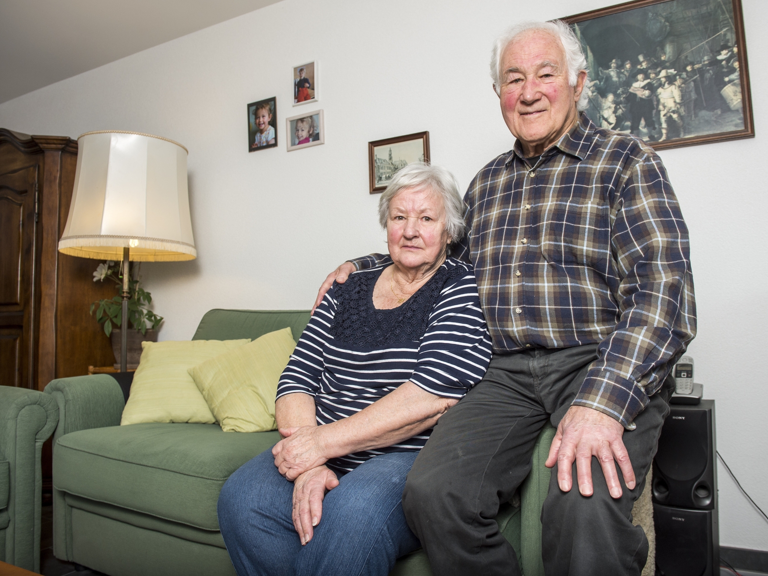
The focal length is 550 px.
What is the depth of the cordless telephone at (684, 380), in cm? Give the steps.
Opposite edges: (690, 356), (684, 404)
Real span across the line of sight: about 13.5 cm
Apparent span = sqrt((690 - 684)^2 + (404 - 356)^2) = 48 px
Depth = focal length * real span / apparent span = 550 * 13.5 / 48 = 154.7 cm
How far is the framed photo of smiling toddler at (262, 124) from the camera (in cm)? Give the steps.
Opposite edges: (261, 100), (263, 148)
Real span across the line of sight: about 24.3 cm
Apparent span = sqrt((263 - 261)^2 + (148 - 100)^2) = 48 px
Depth = focal length * real span / apparent span = 550 * 24.3 / 48 = 278.4 cm
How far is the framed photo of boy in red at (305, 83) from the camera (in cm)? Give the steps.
Opposite edges: (305, 63), (305, 103)
Real span across the line of sight: about 19.0 cm
Apparent span = 103 - 63 = 40 px
Depth = focal length * real span / apparent span = 550 * 19.0 / 40 = 261.2 cm
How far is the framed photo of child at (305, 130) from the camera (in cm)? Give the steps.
Opposite edges: (322, 110), (287, 150)
Real span across the line of sight: about 25.5 cm
Apparent span = sqrt((322 - 287)^2 + (150 - 110)^2) = 53 px
Depth = focal length * real span / apparent span = 550 * 25.5 / 53 = 264.6 cm
